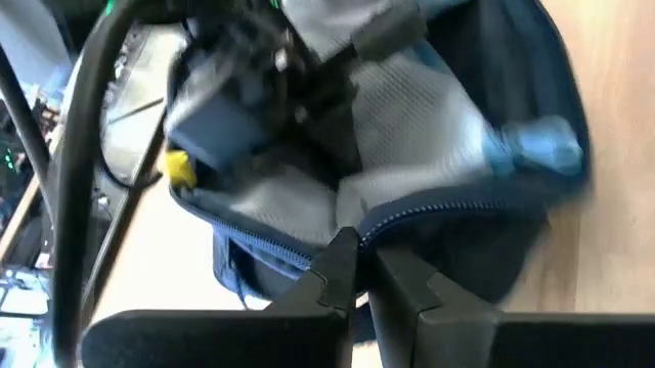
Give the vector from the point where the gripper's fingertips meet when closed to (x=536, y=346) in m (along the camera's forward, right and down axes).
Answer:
(-0.075, 0.012, -0.002)

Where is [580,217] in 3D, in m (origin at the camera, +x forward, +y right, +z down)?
(0.171, 0.131, 0.015)

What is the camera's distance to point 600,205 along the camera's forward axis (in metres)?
0.168

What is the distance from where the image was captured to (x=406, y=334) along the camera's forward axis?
2.58 inches

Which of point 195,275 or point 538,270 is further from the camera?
point 195,275

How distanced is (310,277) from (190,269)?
37.4 cm

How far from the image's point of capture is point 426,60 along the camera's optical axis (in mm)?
173

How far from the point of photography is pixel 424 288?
0.216 ft

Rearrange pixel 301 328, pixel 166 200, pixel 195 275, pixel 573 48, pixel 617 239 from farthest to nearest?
1. pixel 166 200
2. pixel 195 275
3. pixel 573 48
4. pixel 617 239
5. pixel 301 328

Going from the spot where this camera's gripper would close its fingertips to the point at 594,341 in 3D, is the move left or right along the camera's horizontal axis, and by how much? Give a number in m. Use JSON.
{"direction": "right", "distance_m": 0.018}

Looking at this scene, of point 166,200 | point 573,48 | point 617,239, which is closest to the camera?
point 617,239

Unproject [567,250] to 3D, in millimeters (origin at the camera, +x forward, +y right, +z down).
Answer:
(170, 123, 33)

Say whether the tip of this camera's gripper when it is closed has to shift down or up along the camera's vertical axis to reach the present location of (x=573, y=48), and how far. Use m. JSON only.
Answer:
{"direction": "up", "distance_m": 0.107}

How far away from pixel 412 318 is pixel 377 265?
2.4cm

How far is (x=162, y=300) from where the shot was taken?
41.2 cm

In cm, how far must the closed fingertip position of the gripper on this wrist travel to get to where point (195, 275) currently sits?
33.1

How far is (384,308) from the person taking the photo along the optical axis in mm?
79

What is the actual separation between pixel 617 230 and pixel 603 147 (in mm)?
46

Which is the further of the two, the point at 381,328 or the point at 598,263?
the point at 598,263

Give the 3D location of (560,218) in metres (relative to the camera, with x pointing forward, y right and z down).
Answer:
(0.177, 0.124, 0.017)

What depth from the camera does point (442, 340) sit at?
0.166 feet

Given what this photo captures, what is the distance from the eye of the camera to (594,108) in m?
0.187

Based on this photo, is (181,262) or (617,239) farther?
(181,262)

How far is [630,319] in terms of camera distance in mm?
35

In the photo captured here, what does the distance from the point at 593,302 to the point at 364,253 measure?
13.7 cm

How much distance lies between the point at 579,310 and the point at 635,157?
0.270 feet

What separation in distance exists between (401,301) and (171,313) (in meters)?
0.046
